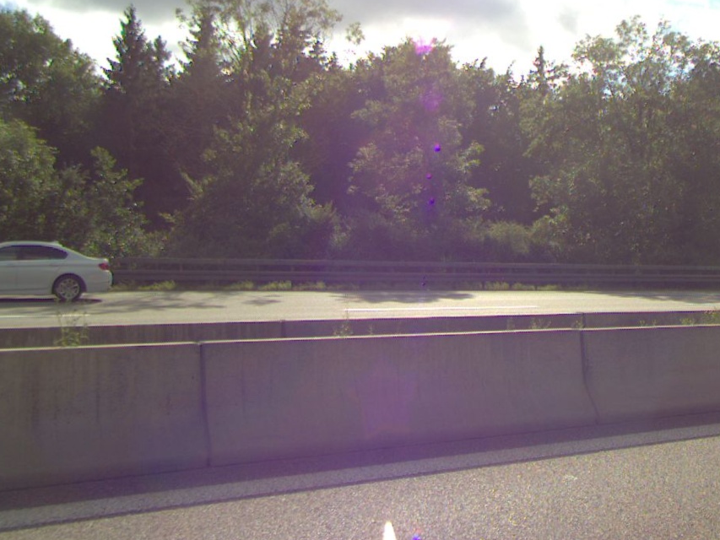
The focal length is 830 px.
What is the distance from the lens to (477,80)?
230 ft

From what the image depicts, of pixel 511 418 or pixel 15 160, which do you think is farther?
pixel 15 160

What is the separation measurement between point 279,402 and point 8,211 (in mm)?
27642

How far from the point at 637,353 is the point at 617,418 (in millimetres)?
756

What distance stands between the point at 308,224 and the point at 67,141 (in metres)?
34.6

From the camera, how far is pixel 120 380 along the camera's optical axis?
18.9 ft

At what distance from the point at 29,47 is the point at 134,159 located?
10050mm

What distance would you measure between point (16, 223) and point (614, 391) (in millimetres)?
29053

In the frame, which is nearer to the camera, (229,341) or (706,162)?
(229,341)

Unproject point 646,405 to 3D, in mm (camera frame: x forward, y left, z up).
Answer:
(7630, -2698, -1225)

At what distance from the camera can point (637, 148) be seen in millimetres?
47923

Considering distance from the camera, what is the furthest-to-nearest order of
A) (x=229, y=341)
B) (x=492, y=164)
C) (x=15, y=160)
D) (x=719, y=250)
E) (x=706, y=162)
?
1. (x=492, y=164)
2. (x=706, y=162)
3. (x=719, y=250)
4. (x=15, y=160)
5. (x=229, y=341)

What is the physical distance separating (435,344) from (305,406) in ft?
4.18

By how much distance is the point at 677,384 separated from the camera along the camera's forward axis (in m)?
7.94

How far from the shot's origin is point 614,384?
764 cm

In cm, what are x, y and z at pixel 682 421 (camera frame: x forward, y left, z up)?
(721, -287, -129)

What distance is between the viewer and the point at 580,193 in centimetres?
4338

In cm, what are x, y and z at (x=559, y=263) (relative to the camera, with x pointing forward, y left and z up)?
(4005, -978, 30)

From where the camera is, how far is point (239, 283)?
28.9m

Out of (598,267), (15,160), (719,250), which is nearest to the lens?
(15,160)

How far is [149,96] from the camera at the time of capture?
6205 cm

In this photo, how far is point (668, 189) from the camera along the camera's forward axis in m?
43.5

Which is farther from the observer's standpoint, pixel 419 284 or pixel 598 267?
pixel 598 267
